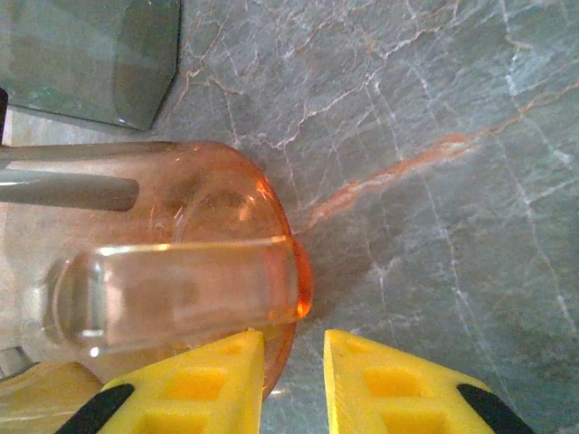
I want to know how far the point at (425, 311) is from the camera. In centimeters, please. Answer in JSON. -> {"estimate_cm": 9.0}
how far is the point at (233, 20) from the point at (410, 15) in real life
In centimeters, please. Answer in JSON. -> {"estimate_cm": 8.2}
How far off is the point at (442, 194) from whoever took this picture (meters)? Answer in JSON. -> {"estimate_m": 0.088}
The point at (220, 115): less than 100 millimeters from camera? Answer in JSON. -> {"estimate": false}
